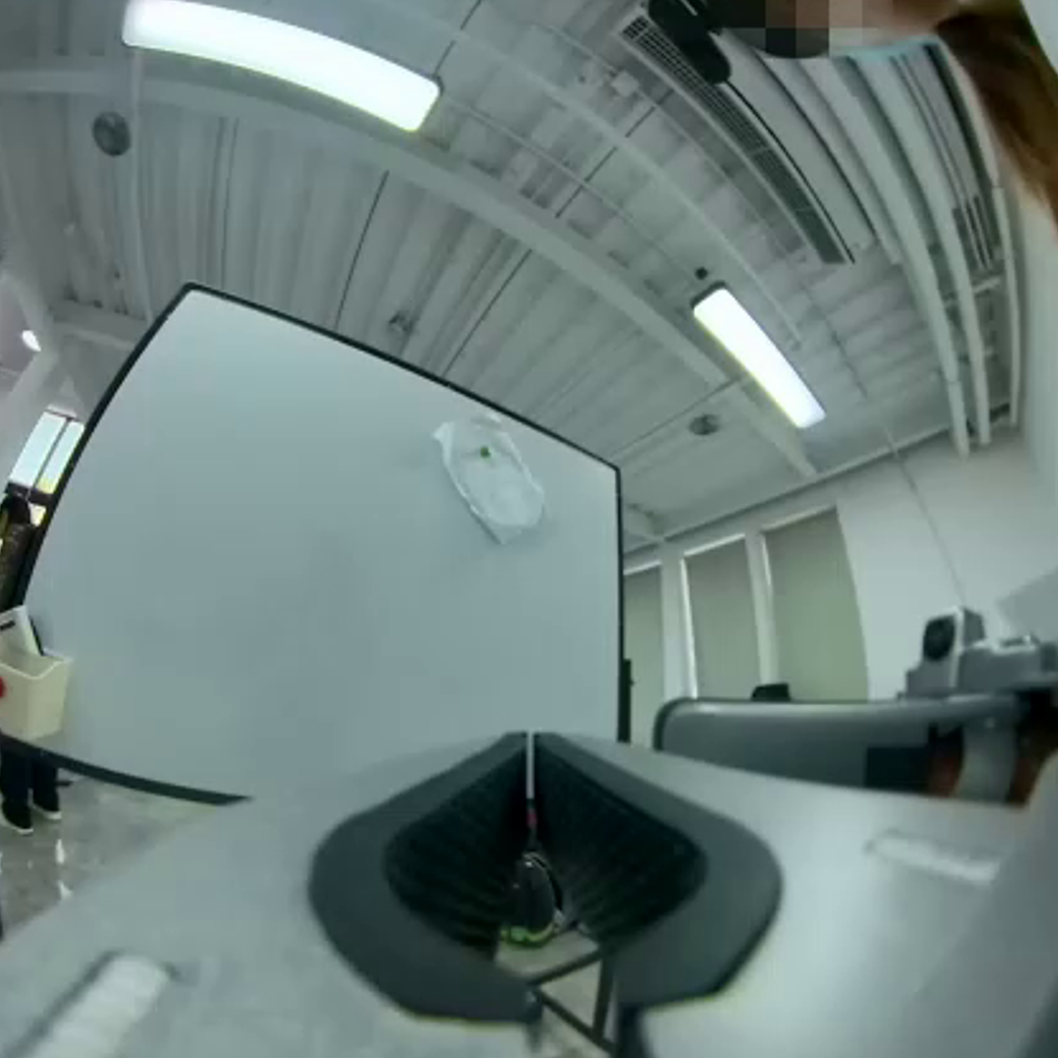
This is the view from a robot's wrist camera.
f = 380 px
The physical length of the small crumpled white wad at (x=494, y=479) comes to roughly 28.0 cm.
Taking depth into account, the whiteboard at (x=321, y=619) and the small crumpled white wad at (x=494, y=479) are 43.7 cm apart.
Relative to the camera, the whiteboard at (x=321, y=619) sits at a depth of 54.9 cm.
